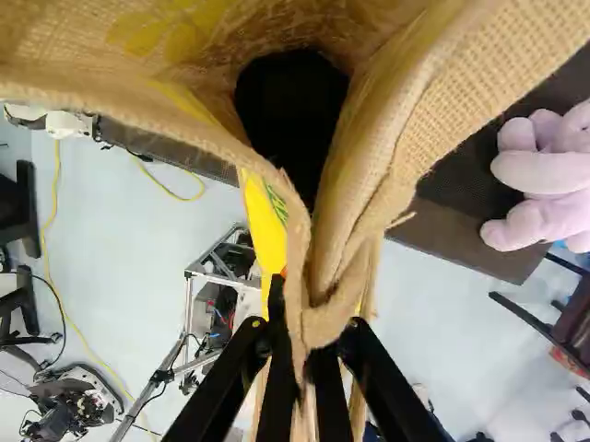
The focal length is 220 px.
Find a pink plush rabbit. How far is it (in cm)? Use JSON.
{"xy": [541, 160], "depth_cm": 33.9}
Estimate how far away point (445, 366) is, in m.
1.511
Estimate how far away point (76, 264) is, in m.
1.309
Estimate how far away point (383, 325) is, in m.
1.414
